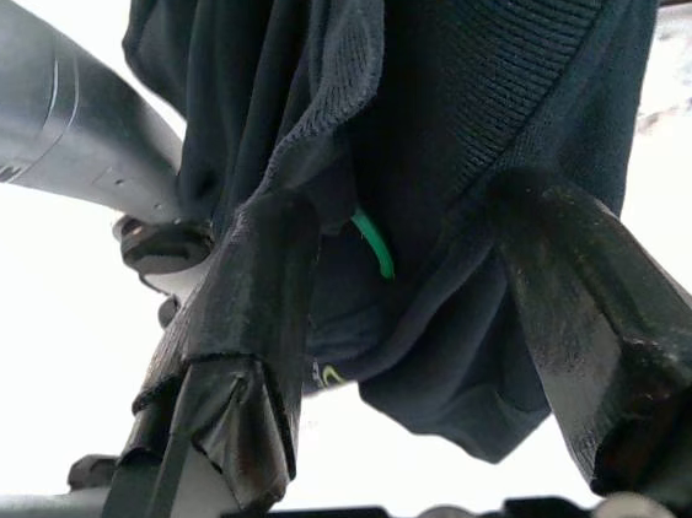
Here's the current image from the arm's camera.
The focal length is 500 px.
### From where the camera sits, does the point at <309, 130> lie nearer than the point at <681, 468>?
no

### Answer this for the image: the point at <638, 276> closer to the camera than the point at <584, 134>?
yes

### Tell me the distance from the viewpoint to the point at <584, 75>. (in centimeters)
That's 8.2 cm.

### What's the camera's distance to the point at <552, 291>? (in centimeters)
Close to 7.2 cm.

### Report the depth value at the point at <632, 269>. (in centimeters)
6.3 cm from the camera.

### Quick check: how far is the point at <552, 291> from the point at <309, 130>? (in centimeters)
Estimated: 4.8 cm.

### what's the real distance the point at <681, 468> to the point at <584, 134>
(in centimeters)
I'd say 6.2 cm.

